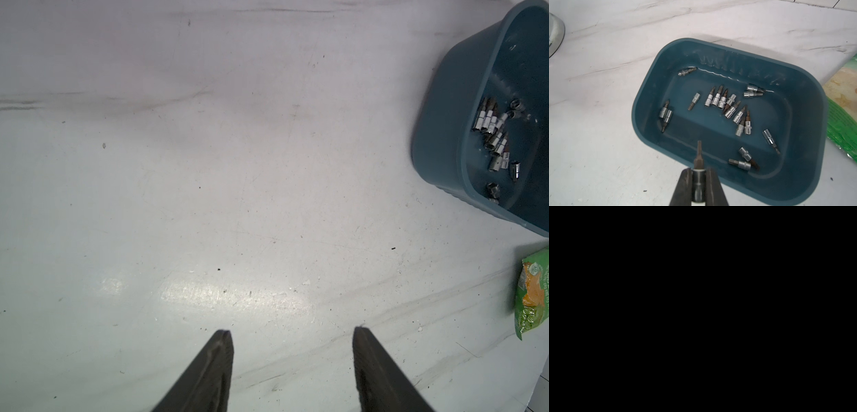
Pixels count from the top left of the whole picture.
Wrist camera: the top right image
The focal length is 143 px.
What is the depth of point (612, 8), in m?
0.379
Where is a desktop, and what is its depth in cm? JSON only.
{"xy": [588, 122], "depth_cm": 28.1}
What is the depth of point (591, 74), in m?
0.316
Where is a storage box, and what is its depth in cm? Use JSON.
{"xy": [641, 104], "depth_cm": 22.2}
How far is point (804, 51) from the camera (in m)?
0.275
